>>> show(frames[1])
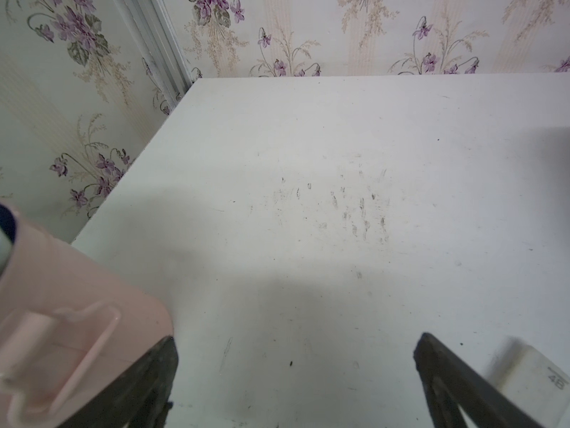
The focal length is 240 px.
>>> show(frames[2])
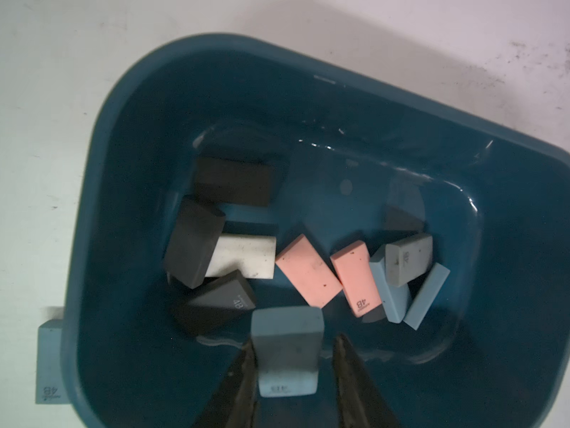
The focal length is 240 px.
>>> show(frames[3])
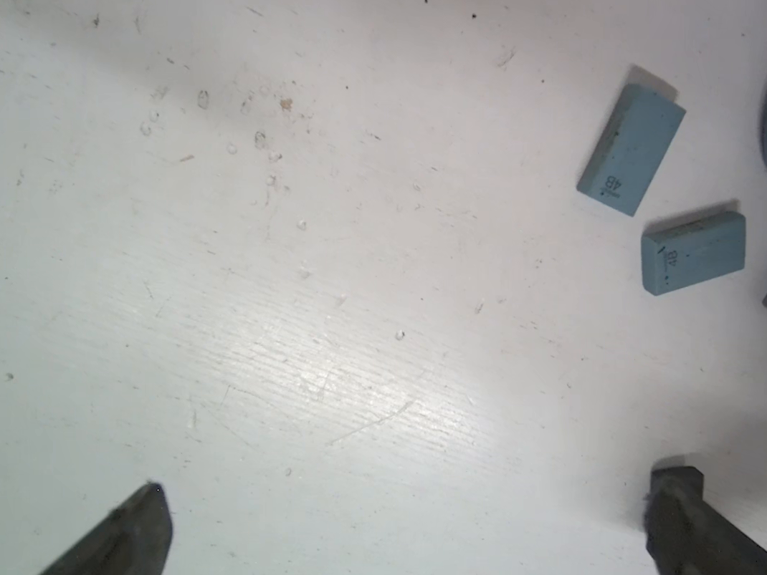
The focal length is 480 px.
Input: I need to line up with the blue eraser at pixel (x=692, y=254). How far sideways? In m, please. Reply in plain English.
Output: Something like 0.121 meters to the right.
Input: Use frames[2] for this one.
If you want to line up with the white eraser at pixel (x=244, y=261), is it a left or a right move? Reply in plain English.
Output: That's left.
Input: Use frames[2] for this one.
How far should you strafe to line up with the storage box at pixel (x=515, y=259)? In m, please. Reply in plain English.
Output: Something like 0.146 meters to the right.
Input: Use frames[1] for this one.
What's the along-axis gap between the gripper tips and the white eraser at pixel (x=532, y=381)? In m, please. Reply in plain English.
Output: About 0.020 meters along the axis.
